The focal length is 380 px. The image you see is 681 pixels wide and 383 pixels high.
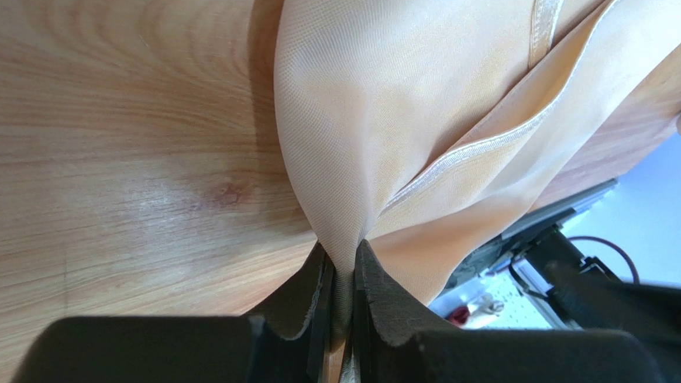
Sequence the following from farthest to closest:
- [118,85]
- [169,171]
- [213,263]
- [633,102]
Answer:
1. [633,102]
2. [213,263]
3. [169,171]
4. [118,85]

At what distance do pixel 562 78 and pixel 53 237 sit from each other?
175mm

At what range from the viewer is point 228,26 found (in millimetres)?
72

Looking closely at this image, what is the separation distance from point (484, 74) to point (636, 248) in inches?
32.39

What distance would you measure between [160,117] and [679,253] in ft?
3.013

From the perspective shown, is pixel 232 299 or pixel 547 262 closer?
pixel 232 299

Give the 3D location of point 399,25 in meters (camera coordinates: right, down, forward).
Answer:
(0.014, -0.040, 0.092)

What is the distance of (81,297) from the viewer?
11.0 cm

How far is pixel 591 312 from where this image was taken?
148 millimetres

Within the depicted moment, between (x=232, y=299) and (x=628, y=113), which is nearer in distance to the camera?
(x=232, y=299)

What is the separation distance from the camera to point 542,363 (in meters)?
0.030

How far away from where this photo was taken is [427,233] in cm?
18.3

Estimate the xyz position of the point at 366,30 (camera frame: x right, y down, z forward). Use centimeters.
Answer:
(0.6, -3.7, 8.8)

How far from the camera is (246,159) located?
10.3 centimetres

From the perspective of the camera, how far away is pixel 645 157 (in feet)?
2.065

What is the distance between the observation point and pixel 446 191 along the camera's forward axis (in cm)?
16.2

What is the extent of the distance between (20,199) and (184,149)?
33mm

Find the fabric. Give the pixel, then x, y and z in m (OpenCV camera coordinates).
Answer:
[387,114], at (0.014, -0.023, 0.112)
